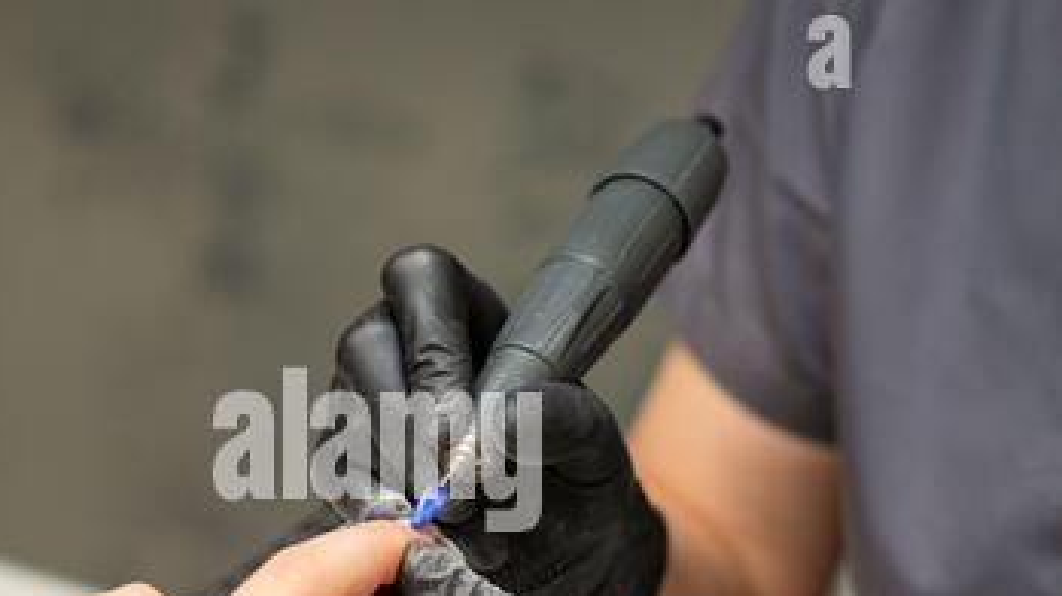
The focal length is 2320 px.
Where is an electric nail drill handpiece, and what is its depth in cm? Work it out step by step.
Location: (600, 272)
Endpoints: (412, 521), (713, 120)
Span in pixels = √((713 − 412)² + (521 − 120)²) = 501 px
Real span ≈ 15.5 cm
Distance = focal length × real span ÷ span in pixels = 2320 × 15.5 ÷ 501 = 71.8 cm
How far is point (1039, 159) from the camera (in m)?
0.796
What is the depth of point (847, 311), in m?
0.867
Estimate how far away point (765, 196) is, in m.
0.903
